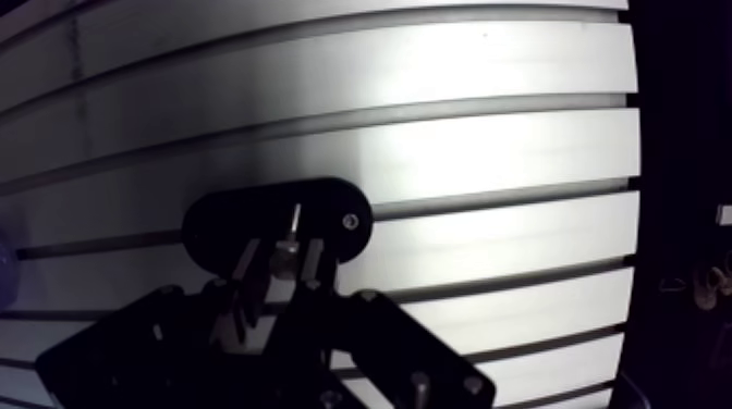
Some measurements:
**Looking at this photo, what's the depth of the surface at x=467, y=341, in cm? No need to be exact.**
24 cm

**Camera distance of the surface at x=477, y=268, in cm? No need to be exact.**
23 cm

**How far into the scene is the surface at x=573, y=311, counting from the camera, in cm? No need to be exact.**
23 cm

**Report the depth value at the surface at x=360, y=122. In cm, please. No need to be exact.**
21 cm

**Measure how far the surface at x=522, y=151 and the surface at x=573, y=311 are from each other. In cm, please. No need to be exact.**
11 cm

**From the camera, how far is the surface at x=522, y=151, in cm? No need to be exact.**
21 cm

**Say how far the surface at x=342, y=178 is from the surface at x=278, y=178. In cm, please. No need to be exact.**
3 cm

